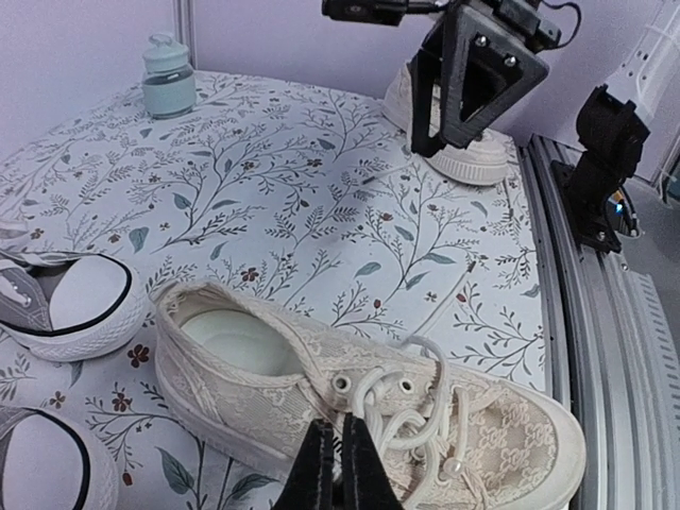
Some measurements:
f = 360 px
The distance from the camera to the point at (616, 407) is 21 centimetres.
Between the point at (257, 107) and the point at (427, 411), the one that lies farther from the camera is the point at (257, 107).
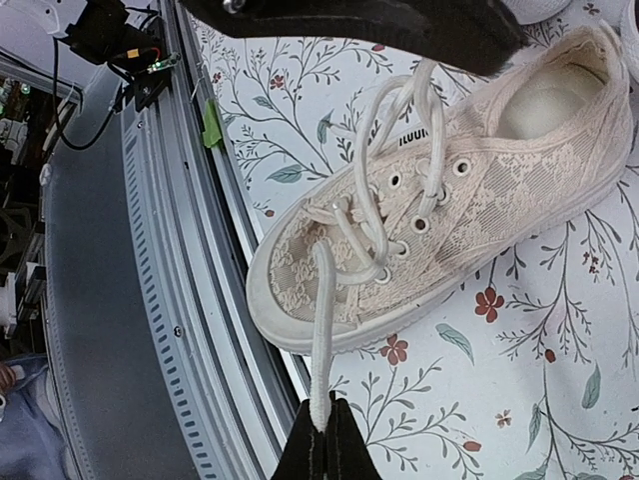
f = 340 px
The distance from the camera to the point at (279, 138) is 27 centimetres.
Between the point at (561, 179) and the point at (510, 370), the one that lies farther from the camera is the point at (510, 370).
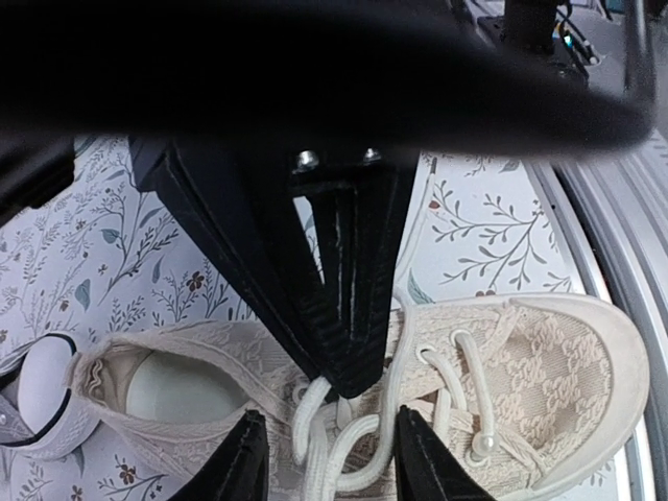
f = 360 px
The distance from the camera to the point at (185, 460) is 11 centimetres.
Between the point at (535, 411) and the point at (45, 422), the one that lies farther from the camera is the point at (45, 422).
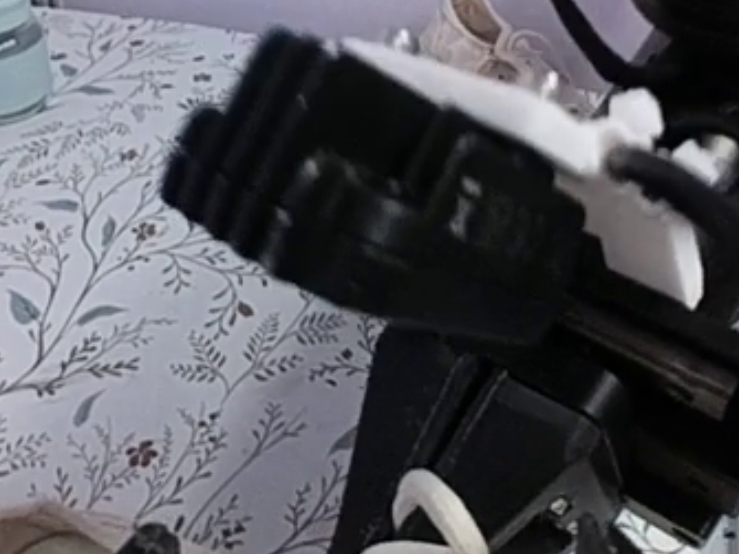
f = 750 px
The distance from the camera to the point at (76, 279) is 40 centimetres.
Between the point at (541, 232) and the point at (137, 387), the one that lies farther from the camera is the point at (137, 387).
